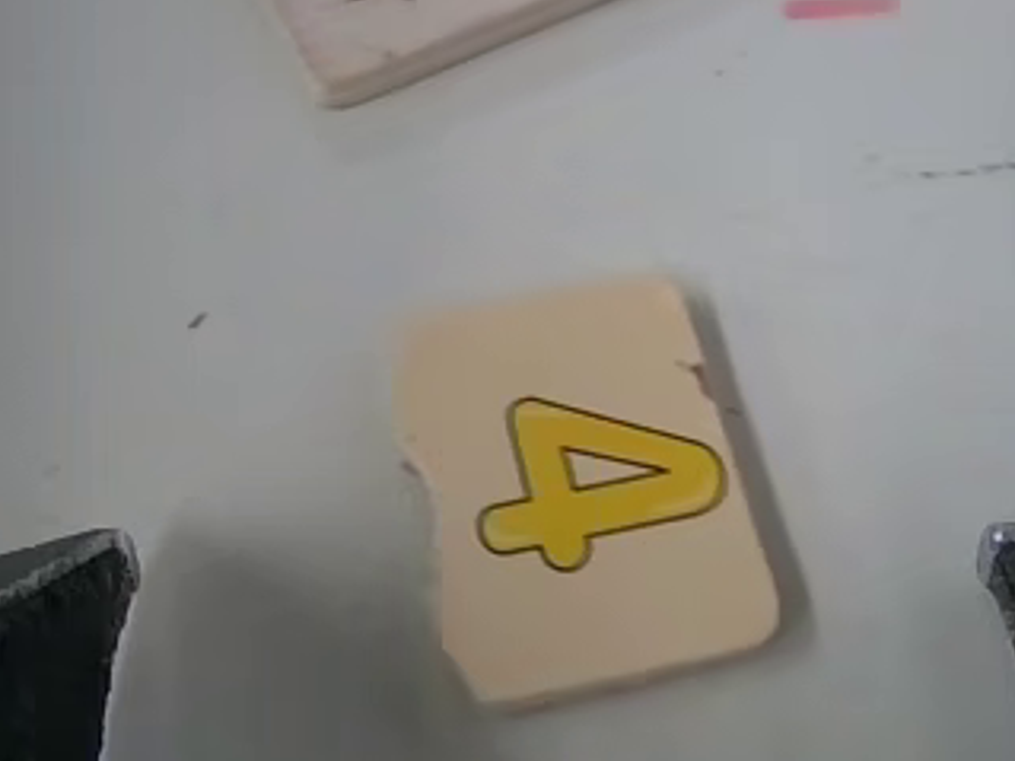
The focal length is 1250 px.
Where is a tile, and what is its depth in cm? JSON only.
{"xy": [602, 561], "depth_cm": 10.7}
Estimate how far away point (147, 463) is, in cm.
11.3
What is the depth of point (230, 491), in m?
0.11
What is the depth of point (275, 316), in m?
0.12
